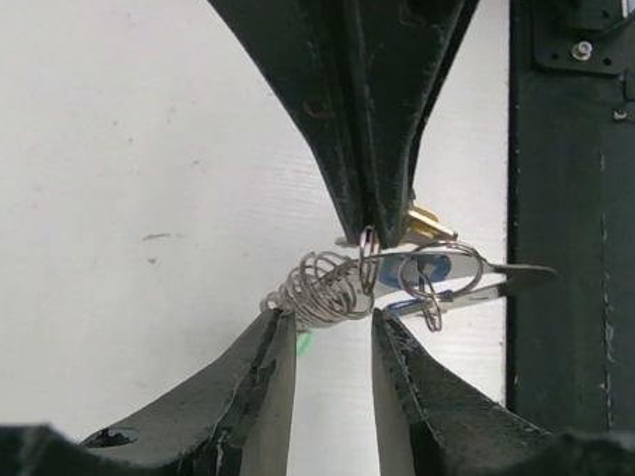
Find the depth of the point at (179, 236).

40.3 cm

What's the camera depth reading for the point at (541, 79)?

43.9 cm

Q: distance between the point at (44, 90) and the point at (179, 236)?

14.2 cm

